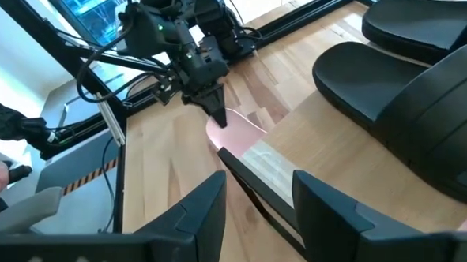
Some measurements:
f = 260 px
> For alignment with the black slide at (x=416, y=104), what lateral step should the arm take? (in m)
0.135 metres to the right.
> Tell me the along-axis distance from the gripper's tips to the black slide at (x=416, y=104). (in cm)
About 10.8 centimetres.
